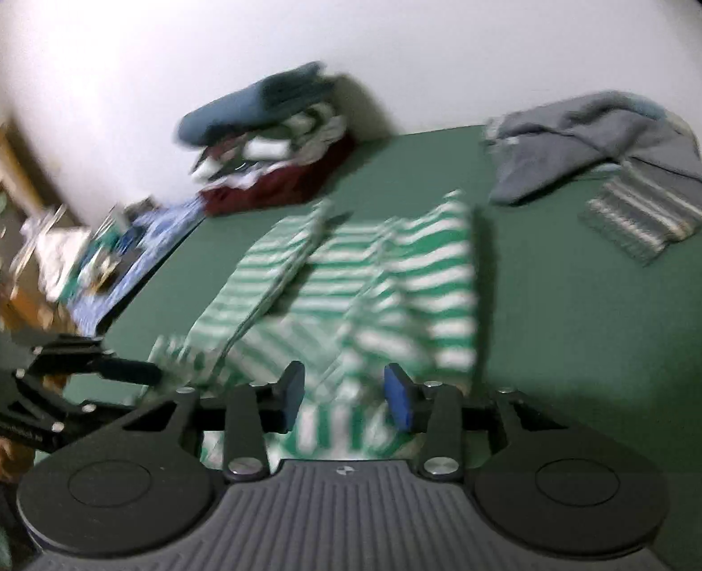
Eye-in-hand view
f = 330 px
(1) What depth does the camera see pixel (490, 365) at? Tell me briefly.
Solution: From the viewpoint of this photo, pixel (490, 365) is 7.6 inches away.
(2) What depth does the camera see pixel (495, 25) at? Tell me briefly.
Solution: From the viewpoint of this photo, pixel (495, 25) is 12.9 inches away.
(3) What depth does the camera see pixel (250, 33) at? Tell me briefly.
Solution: From the viewpoint of this photo, pixel (250, 33) is 18.5 inches away.
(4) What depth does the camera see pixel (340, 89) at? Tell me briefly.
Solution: From the viewpoint of this photo, pixel (340, 89) is 20.0 inches away.
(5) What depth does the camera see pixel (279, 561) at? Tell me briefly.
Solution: From the viewpoint of this photo, pixel (279, 561) is 1.3 inches away.
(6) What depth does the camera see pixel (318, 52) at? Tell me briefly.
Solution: From the viewpoint of this photo, pixel (318, 52) is 18.3 inches away.
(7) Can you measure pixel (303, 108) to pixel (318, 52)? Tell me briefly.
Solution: Pixel (318, 52) lies at a distance from pixel (303, 108) of about 5.6 inches.
